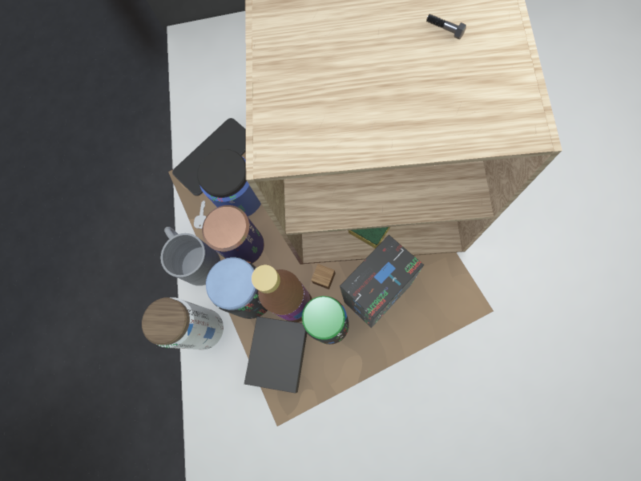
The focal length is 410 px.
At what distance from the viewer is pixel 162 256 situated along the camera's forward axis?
0.651 metres

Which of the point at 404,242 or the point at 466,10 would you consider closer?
the point at 466,10

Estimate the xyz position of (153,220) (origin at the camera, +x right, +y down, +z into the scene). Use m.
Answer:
(-0.600, -0.071, 1.471)

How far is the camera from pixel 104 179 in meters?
1.538

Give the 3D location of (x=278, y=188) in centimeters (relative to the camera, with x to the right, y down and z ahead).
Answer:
(-5.2, -6.4, 50.8)

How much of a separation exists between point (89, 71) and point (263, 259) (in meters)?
1.485

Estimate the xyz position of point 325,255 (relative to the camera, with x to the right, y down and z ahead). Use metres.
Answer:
(0.009, 0.025, 0.701)

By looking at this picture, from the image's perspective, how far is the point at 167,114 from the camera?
5.229ft

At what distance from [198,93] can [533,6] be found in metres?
0.689

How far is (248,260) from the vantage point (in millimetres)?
688

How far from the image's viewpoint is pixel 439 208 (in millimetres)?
528

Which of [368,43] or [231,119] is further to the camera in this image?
[231,119]

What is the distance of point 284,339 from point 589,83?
715 millimetres

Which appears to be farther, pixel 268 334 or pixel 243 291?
pixel 268 334

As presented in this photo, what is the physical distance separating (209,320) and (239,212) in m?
0.171

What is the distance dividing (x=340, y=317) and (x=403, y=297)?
6.60 inches

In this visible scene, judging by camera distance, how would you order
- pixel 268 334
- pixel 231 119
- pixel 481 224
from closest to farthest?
pixel 481 224 < pixel 268 334 < pixel 231 119

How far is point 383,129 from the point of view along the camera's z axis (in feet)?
1.239

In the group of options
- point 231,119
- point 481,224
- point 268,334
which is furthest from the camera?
point 231,119

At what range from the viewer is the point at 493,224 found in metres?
0.696

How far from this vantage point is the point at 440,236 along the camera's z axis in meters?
0.691

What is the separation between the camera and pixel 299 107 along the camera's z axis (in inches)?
15.47

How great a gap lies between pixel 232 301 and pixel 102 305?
1.038 m
